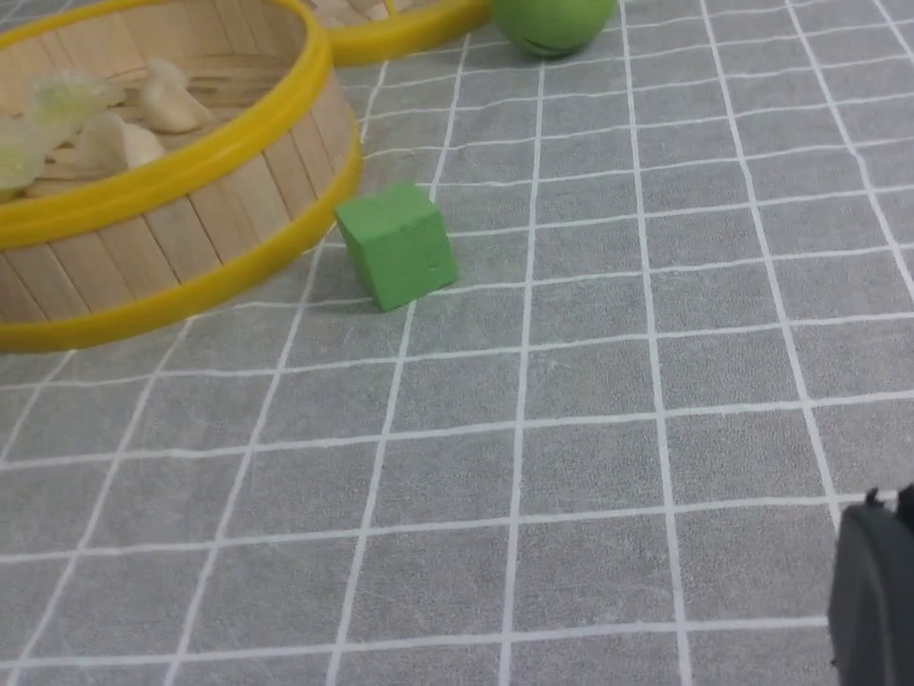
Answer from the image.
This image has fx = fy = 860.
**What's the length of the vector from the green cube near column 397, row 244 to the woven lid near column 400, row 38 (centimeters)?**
Around 25.6 centimeters.

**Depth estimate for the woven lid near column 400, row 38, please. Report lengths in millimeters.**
Somewhere near 542 millimeters.

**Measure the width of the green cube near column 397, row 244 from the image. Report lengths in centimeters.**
My estimate is 3.9 centimeters.

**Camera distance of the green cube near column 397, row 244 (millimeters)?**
About 340 millimeters.

